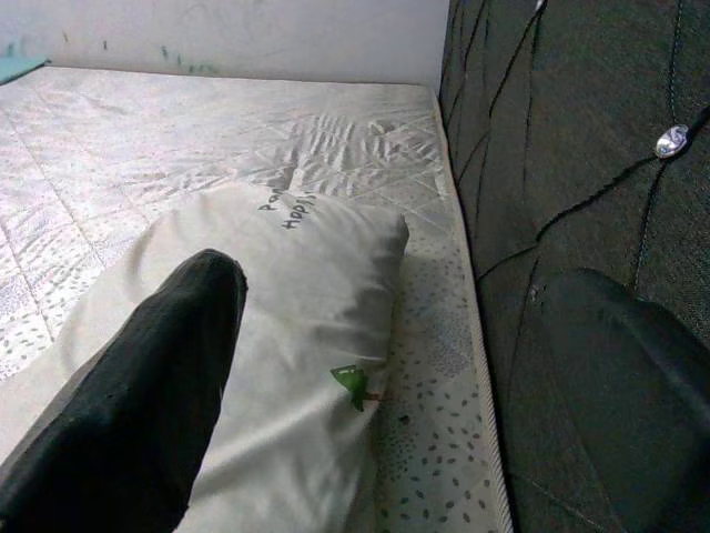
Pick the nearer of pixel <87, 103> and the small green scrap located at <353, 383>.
the small green scrap located at <353, 383>

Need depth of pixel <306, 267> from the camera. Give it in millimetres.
442 mm

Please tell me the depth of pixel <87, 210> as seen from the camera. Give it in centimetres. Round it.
81 cm

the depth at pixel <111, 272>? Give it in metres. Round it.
0.47 m

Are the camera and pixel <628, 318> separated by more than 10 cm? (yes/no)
no

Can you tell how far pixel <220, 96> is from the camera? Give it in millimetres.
1255 mm

